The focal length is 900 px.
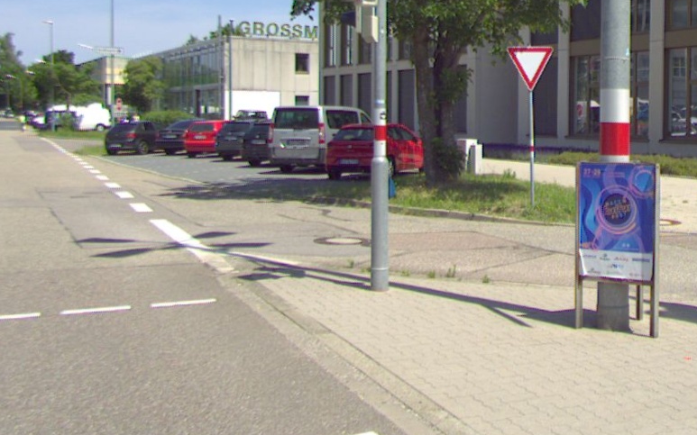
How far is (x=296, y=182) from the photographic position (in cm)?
2303

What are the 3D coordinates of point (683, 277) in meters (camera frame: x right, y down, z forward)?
(3.44, 0.63, 8.86)

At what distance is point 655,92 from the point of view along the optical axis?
28.3 metres

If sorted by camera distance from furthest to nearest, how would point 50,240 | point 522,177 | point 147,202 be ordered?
1. point 522,177
2. point 147,202
3. point 50,240

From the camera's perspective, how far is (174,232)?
43.8 ft

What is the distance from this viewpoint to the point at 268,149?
2624cm

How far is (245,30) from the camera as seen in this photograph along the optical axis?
74.6m

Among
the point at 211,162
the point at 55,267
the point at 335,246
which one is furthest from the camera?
the point at 211,162

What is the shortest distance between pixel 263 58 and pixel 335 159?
5363cm

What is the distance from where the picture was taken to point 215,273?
9786 mm

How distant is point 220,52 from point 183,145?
39615 millimetres

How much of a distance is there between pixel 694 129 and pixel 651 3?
14.4ft

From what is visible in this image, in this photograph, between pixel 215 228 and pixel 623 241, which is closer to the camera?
pixel 623 241

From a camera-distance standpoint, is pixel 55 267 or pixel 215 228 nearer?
pixel 55 267

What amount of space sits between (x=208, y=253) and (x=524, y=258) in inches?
146

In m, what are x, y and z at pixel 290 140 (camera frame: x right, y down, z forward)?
(-1.55, -2.14, 26.21)

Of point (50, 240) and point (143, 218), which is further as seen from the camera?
point (143, 218)

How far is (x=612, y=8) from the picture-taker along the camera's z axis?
30241 mm

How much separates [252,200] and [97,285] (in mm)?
9432

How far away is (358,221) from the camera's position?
48.2ft

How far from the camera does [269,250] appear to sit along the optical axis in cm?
1117

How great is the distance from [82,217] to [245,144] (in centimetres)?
1414

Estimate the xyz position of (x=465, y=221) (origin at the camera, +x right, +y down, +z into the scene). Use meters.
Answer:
(1.95, 0.06, 14.95)
